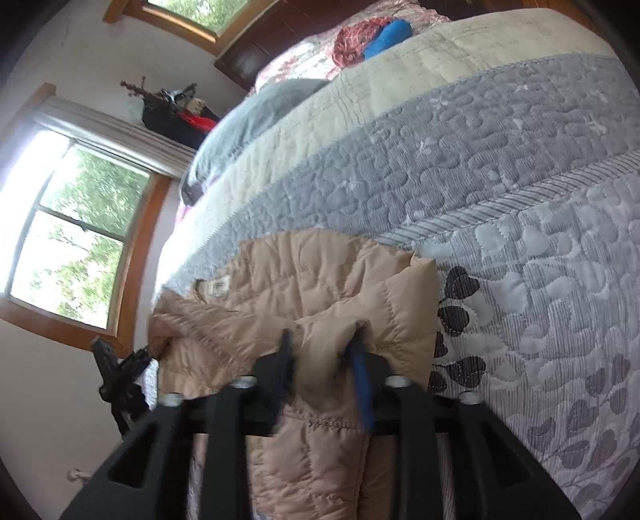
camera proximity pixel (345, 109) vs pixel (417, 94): Pixel (417, 94)
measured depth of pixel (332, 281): 20 cm
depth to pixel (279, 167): 37 cm
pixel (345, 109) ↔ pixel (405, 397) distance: 37 cm
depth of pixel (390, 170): 22 cm
